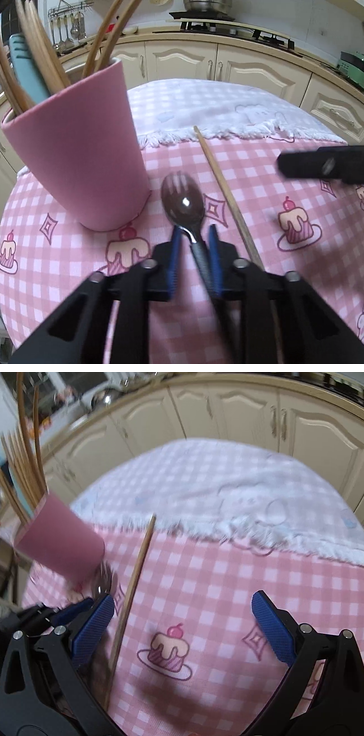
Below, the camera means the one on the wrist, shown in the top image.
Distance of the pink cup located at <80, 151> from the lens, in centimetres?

Approximately 7.0 cm.

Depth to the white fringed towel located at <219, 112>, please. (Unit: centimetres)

Approximately 22.8 cm.

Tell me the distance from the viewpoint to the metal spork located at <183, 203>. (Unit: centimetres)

Approximately 13.2 cm.

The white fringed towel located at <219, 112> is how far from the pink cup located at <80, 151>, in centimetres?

Approximately 20.6 cm.

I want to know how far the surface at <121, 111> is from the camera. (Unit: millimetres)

Approximately 83 mm.

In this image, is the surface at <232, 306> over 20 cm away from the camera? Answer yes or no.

No.

